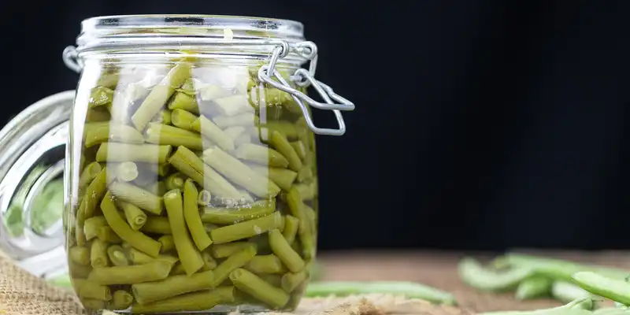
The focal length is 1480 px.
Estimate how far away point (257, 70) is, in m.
0.626
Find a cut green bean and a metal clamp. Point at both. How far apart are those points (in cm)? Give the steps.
Cut green bean: pixel (182, 233), depth ≈ 59.9 cm
Metal clamp: pixel (305, 82), depth ≈ 66.0 cm
Gap across the image ≈ 8.1 cm
Depth gap = 66.0 − 59.9 = 6.1 cm
Total distance = √(gap across the image² + depth gap²) = √(8.1² + 6.1²) = 10.1 cm
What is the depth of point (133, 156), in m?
0.603
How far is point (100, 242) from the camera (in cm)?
61.0
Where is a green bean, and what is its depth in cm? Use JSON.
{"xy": [379, 289], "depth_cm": 74.1}
